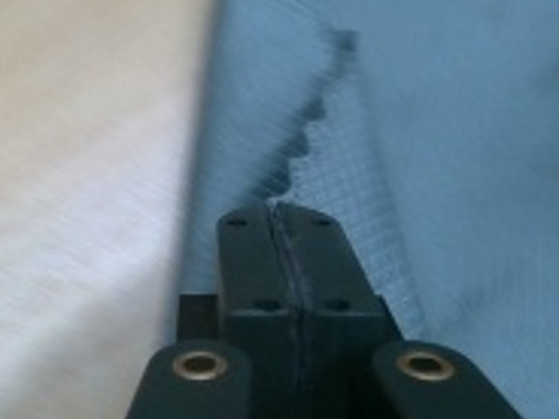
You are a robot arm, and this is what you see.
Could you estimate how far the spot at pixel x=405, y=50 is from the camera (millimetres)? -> The spot at pixel x=405, y=50 sits about 188 mm away.
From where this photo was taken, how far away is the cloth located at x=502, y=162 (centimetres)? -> Maybe 17.6 cm.
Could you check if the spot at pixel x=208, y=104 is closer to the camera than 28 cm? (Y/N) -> Y
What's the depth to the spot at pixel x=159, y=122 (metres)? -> The spot at pixel x=159, y=122 sits about 0.163 m away.
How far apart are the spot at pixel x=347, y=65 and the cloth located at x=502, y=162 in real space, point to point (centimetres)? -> I get 4.7 cm.
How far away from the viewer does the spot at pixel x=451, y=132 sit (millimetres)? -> About 178 mm from the camera.
